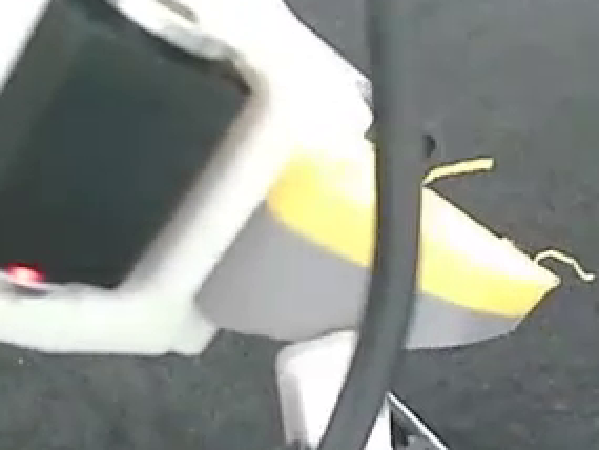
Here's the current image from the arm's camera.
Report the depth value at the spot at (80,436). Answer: The spot at (80,436) sits about 0.221 m away.
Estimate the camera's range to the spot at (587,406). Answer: The camera is 0.233 m from the spot at (587,406).
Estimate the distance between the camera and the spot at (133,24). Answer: The spot at (133,24) sits about 0.095 m away.
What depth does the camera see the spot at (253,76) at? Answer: I'd estimate 0.103 m.
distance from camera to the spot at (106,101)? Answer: 0.097 m or so.
